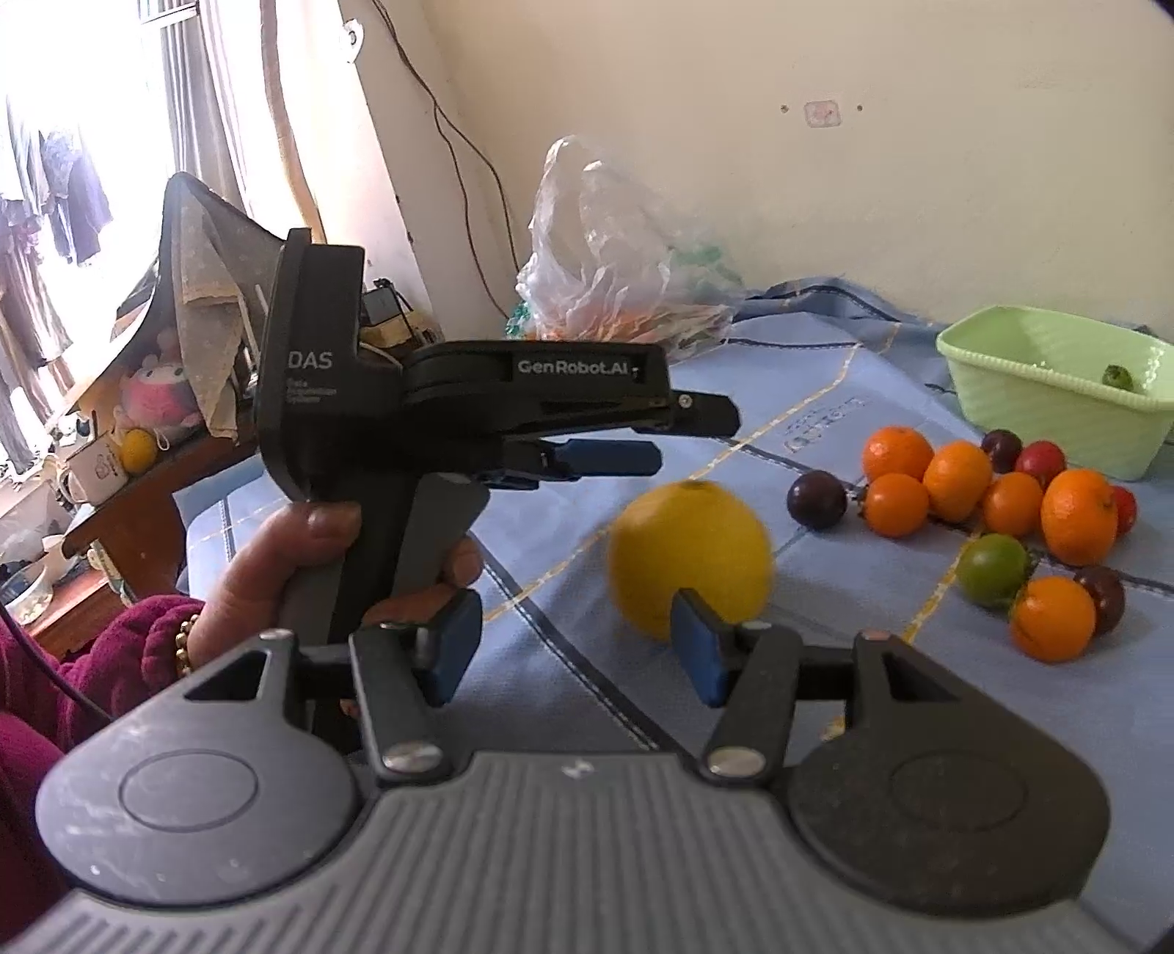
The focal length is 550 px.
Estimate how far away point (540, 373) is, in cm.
16.5
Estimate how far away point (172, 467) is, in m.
0.651
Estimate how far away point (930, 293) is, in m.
0.404
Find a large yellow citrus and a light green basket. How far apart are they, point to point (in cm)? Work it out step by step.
Large yellow citrus: pixel (687, 534), depth ≈ 18.5 cm
Light green basket: pixel (1025, 369), depth ≈ 21.3 cm
Offset in the image plane ≈ 21.5 cm
Depth offset = 21.3 − 18.5 = 2.8 cm
Distance = √(offset in the image plane² + depth offset²) = √(21.5² + 2.8²) = 21.7 cm
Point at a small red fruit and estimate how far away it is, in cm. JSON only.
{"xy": [1041, 459], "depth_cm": 19.4}
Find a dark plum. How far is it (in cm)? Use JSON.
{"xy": [817, 498], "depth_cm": 23.8}
